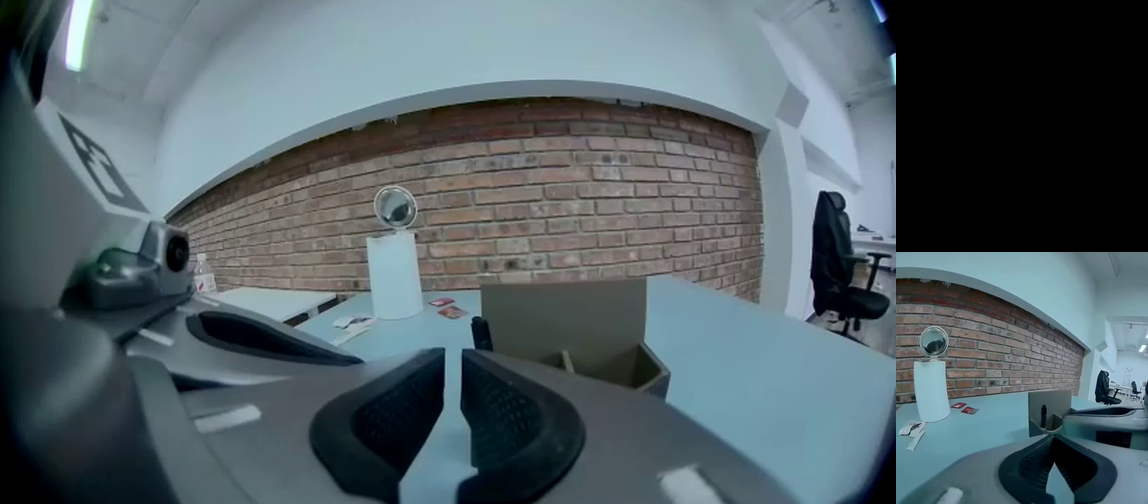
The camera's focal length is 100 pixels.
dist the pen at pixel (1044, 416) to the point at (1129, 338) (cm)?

538.6

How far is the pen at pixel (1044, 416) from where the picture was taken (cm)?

16.9

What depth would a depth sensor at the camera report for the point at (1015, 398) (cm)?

64.2

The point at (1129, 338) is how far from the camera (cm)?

246.3

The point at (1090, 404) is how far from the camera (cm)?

54.9

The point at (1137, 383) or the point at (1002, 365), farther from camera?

point at (1137, 383)

